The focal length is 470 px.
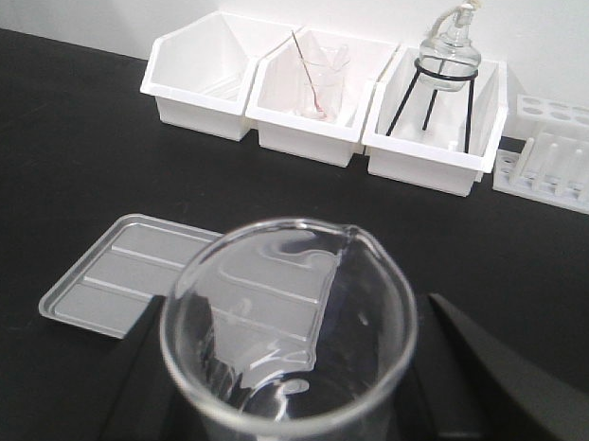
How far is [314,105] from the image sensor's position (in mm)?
717

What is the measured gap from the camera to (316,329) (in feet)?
0.417

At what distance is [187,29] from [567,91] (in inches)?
22.20

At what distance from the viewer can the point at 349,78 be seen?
0.735 metres

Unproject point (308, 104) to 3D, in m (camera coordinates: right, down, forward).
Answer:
(0.021, -0.179, 0.718)

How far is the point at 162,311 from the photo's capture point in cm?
9.9

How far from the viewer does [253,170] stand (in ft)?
1.994

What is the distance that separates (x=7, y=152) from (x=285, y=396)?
0.618 metres

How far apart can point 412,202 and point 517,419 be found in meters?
0.521

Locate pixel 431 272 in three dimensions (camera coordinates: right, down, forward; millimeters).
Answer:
(140, 53, 483)

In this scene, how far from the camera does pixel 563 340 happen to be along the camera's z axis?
0.426 metres

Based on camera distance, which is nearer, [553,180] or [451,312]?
[451,312]

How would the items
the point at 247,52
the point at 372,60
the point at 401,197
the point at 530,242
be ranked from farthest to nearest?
the point at 247,52 > the point at 372,60 > the point at 401,197 > the point at 530,242

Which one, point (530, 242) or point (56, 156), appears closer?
point (530, 242)

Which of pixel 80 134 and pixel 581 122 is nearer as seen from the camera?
pixel 581 122

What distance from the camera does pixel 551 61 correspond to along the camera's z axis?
2.176 ft

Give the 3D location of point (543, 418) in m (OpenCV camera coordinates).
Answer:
(0.035, 0.028, 0.067)

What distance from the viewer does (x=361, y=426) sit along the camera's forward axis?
8.2 cm

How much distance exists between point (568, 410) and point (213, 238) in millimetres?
431

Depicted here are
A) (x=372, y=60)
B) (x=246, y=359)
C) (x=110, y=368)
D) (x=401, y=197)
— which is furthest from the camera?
(x=372, y=60)

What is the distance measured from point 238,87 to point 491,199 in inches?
17.71

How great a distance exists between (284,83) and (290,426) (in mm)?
635

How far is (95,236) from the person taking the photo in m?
0.488
